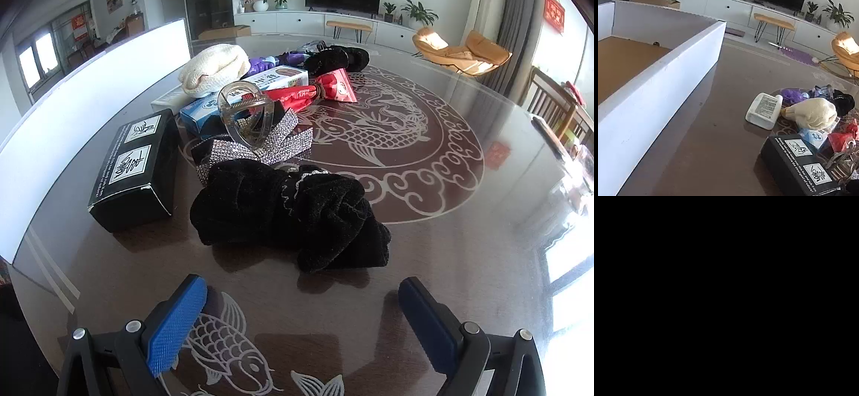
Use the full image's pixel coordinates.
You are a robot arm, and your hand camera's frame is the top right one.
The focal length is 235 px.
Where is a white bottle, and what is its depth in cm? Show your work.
Location: (765, 110)
Edges: (751, 103), (778, 115)
Span in pixels = √((778 - 751)² + (115 - 103)²) = 30 px
Actual span ≈ 4.9 cm
Distance from the camera = focal length · actual span / span in pixels = 235 · 4.9 / 30 = 38.4 cm
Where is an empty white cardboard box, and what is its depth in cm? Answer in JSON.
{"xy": [607, 120], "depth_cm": 16.4}
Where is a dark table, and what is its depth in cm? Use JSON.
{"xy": [691, 173], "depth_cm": 27.1}
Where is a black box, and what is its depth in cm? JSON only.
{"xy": [799, 173], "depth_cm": 26.2}
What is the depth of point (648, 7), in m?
0.492
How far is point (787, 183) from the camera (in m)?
0.269
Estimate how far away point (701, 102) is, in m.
0.392
